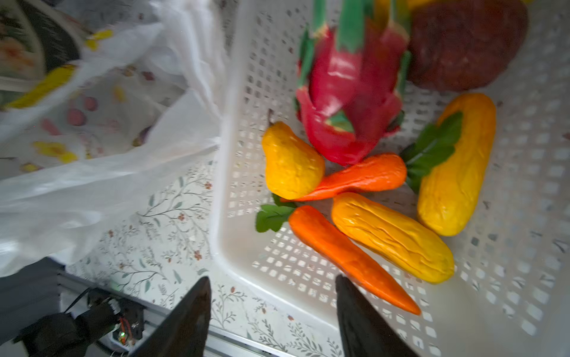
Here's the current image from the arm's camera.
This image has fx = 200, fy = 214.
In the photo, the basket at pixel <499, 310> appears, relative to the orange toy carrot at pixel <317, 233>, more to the right.
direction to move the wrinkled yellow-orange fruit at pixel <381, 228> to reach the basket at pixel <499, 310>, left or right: right
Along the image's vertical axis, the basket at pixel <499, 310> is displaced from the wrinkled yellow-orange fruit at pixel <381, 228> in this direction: down.
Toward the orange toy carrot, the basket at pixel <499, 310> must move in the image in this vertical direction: up.
